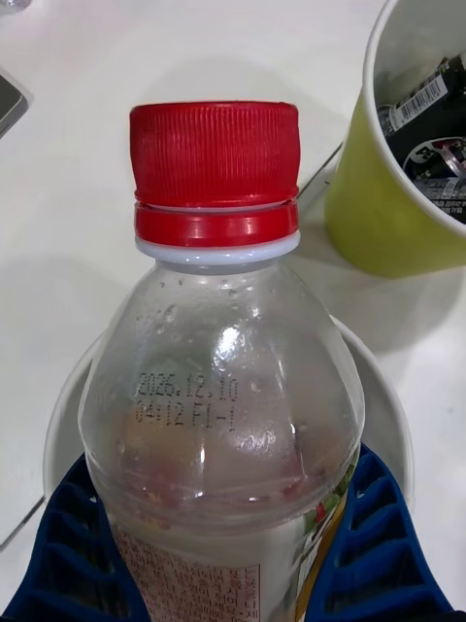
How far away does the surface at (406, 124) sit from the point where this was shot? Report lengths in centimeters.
30.3 centimeters.

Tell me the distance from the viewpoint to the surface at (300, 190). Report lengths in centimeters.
The camera is 45.5 centimeters from the surface at (300, 190).

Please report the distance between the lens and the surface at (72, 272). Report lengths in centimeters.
Somewhere near 45.4 centimeters.

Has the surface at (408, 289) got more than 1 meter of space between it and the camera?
nope

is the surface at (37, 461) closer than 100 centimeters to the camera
yep

